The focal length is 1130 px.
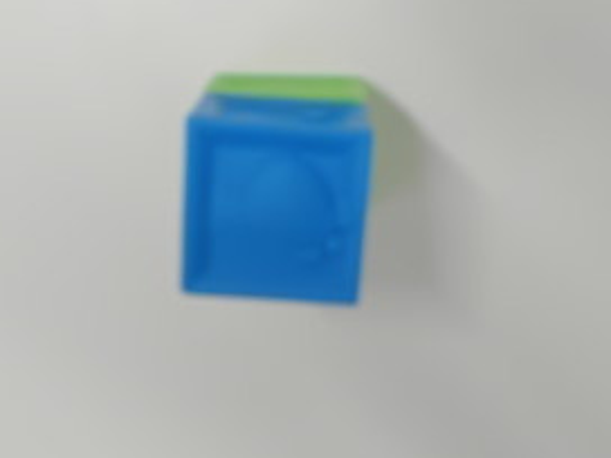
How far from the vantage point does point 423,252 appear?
1.471ft

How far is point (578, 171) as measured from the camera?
1.450 feet

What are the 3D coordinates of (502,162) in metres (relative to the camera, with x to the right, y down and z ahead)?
(0.076, -0.025, 0.441)

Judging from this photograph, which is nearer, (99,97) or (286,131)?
(286,131)

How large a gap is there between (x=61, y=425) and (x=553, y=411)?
0.662ft

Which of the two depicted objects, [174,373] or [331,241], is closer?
[331,241]

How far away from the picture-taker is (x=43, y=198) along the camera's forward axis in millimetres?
443

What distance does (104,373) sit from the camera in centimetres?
45.8

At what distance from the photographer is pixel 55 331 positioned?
454 mm

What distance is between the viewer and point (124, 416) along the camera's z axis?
1.514 ft

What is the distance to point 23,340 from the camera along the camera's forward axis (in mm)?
454

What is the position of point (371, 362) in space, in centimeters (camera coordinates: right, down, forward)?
(2.7, 5.4, 45.8)

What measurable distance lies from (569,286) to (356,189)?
0.499 ft

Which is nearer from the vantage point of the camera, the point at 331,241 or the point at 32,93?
the point at 331,241

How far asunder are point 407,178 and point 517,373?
0.09m

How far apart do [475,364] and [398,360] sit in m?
0.03

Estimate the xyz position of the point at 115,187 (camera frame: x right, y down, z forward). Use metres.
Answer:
(-0.073, -0.016, 0.442)

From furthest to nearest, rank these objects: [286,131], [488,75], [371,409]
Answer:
[371,409], [488,75], [286,131]

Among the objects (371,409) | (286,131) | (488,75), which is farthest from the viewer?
(371,409)

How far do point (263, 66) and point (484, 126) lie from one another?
87mm

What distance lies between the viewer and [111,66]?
43.3cm

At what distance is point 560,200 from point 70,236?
19.1cm

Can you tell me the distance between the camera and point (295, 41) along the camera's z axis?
431mm
